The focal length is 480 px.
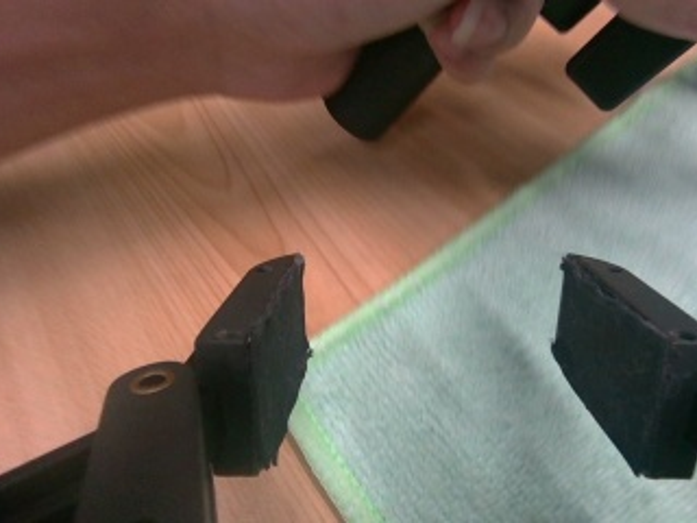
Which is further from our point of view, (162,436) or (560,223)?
(560,223)

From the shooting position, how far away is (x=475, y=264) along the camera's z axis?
139mm

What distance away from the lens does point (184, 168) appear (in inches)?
7.02

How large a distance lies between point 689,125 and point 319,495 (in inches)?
6.77

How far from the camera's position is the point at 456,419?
115 mm

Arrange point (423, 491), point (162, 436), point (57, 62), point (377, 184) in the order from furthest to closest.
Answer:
point (377, 184) > point (57, 62) > point (423, 491) > point (162, 436)

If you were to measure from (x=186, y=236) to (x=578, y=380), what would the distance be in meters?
0.125

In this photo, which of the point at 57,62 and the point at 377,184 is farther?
the point at 377,184

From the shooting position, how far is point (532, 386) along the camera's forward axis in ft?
0.382

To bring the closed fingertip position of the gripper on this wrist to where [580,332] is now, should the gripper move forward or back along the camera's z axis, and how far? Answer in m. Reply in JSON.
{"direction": "back", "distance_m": 0.026}

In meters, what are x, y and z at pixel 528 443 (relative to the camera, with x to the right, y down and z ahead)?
(0.043, 0.043, 0.109)

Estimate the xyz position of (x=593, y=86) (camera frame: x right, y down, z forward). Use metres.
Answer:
(0.072, -0.052, 0.132)

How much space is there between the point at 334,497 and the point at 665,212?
0.128 m

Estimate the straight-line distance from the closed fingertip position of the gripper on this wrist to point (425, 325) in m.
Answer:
0.022

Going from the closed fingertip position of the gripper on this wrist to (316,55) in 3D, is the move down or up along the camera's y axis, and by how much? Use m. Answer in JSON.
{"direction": "up", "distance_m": 0.065}

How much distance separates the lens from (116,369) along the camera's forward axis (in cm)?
13.6

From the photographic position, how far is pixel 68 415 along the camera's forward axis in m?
0.131

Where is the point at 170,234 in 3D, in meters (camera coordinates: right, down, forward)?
(-0.058, -0.009, 0.162)

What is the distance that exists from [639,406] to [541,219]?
0.283ft

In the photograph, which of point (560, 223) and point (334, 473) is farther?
point (560, 223)

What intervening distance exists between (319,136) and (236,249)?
0.056 meters

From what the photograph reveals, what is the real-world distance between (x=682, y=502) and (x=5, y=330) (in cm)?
18.4

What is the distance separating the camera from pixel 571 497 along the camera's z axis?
10.2 centimetres

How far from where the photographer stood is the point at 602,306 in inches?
3.06

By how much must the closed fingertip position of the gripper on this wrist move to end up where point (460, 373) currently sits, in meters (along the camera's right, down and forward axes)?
(0.010, 0.023, 0.010)

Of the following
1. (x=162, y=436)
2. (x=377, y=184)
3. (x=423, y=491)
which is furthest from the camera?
(x=377, y=184)

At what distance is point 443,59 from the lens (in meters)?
0.130
